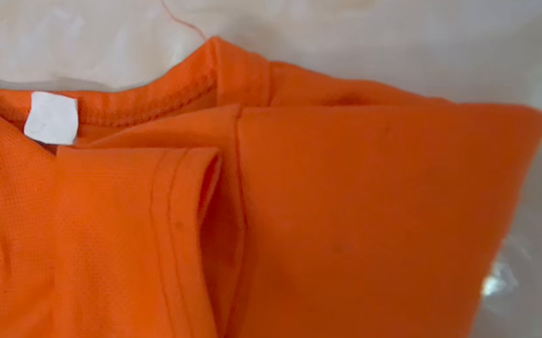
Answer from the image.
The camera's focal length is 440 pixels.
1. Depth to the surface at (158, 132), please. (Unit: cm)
13.8 cm.
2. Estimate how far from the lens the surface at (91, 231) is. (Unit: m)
0.125 m.
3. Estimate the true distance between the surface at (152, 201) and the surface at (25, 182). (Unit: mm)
63 mm.
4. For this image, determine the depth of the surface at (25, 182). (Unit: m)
0.147 m.
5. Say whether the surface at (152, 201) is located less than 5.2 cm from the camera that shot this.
Nope.
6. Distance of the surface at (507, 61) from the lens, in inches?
5.3 in.
